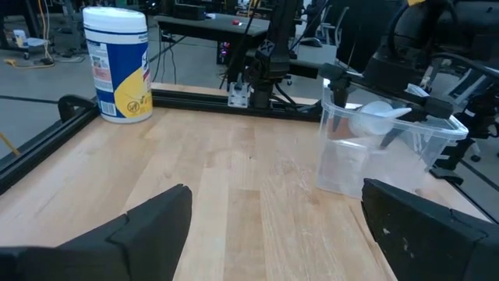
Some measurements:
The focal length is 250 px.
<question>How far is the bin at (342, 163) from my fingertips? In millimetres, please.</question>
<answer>313</answer>
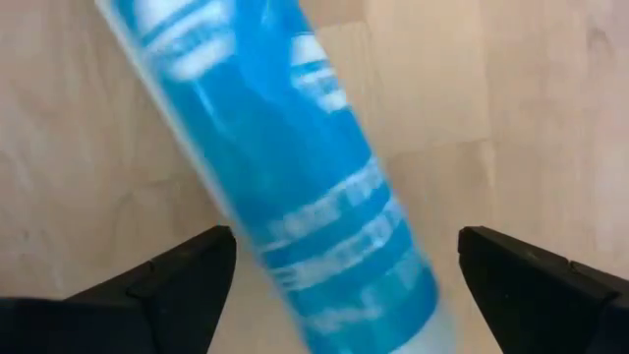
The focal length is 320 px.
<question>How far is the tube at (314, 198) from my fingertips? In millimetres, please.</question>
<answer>33</answer>
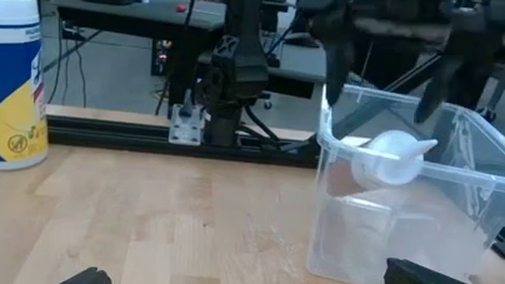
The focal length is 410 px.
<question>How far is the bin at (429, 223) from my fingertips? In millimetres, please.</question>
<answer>315</answer>
